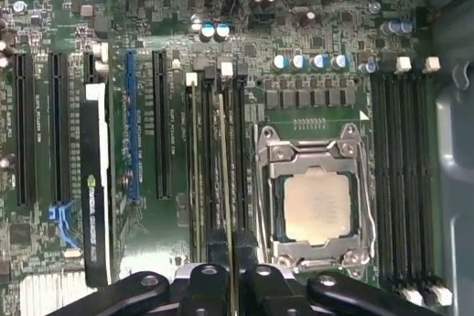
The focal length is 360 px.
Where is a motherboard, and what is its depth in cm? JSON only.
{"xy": [155, 129], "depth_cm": 22.3}
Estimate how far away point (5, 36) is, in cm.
21.7
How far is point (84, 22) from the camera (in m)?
0.225
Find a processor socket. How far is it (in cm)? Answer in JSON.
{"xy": [319, 221], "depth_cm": 22.8}
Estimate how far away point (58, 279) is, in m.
0.210
